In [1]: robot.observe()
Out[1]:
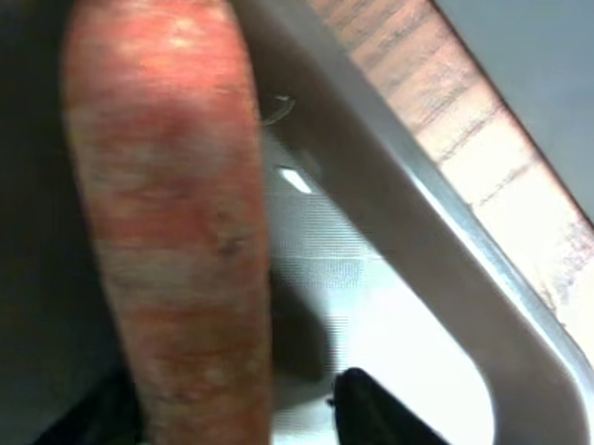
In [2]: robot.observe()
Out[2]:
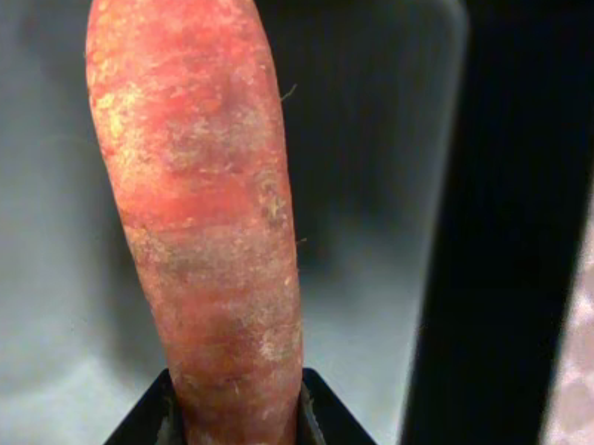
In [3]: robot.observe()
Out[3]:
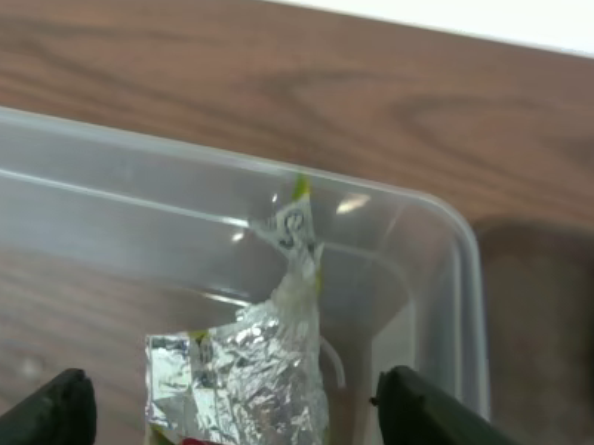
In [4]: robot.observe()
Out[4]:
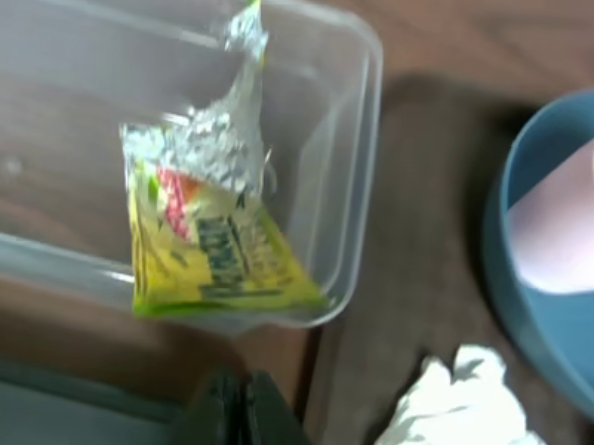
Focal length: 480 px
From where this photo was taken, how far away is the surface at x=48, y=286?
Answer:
~0.219 meters.
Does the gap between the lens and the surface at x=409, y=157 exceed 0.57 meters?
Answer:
Nope.
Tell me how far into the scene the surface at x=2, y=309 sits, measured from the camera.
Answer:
~0.209 meters.
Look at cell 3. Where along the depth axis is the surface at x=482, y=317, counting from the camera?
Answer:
~0.146 meters.
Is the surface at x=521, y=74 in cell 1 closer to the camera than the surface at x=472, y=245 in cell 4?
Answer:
Yep.
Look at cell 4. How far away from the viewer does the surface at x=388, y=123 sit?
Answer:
~0.314 meters.
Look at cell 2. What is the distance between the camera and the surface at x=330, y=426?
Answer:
~0.070 meters.
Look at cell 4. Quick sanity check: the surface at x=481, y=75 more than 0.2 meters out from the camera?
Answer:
Yep.
